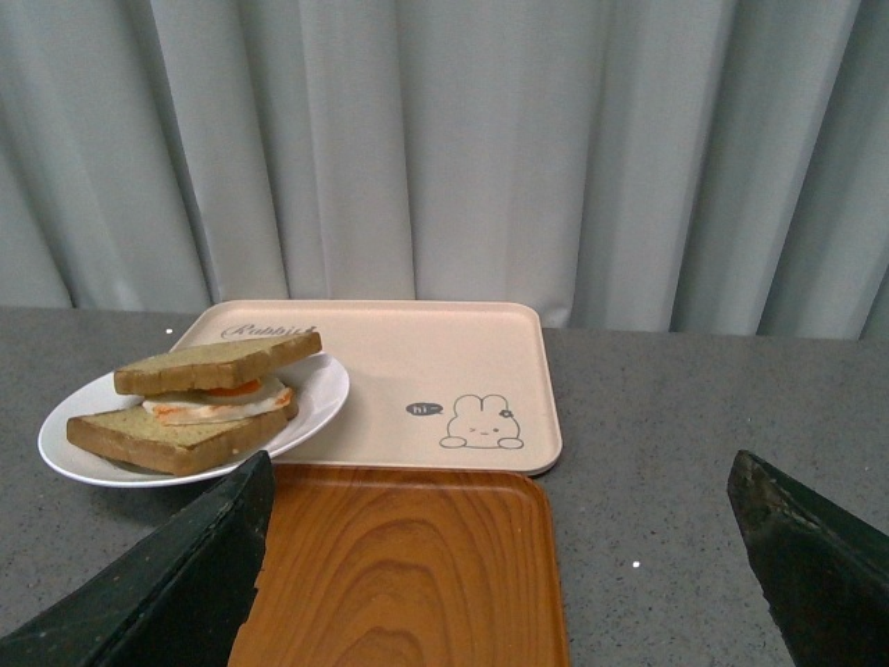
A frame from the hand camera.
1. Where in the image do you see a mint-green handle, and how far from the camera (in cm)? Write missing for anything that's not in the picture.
missing
